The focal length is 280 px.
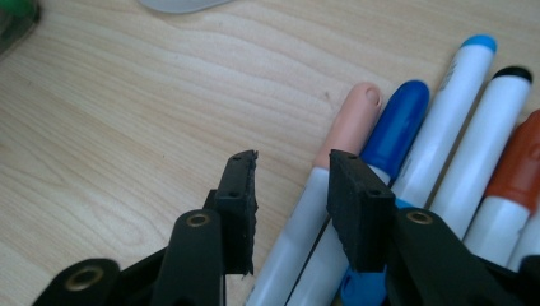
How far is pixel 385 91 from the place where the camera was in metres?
0.139

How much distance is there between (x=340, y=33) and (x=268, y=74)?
0.046 metres

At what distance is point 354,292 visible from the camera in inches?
4.28

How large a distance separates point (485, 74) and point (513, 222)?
0.238 ft

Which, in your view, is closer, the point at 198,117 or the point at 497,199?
the point at 497,199

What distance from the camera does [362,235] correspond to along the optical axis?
7.0cm

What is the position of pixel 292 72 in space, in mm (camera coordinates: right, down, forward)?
(12, -43, 147)

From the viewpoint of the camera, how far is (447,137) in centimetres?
11.8

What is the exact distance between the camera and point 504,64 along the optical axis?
5.34 inches

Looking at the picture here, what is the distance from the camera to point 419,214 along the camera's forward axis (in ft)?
0.225

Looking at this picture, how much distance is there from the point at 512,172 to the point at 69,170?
0.208 metres

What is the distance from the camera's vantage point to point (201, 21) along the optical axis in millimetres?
162

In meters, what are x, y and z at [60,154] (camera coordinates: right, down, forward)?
(-0.114, 0.001, 0.150)

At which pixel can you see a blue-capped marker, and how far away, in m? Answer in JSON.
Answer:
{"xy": [400, 121], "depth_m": 0.120}

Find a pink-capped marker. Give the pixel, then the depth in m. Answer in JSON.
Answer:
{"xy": [353, 117], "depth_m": 0.127}

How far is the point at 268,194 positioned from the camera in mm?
132

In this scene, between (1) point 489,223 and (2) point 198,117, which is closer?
(1) point 489,223

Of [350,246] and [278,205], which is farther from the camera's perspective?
[278,205]

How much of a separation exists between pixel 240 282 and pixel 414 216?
0.279 feet
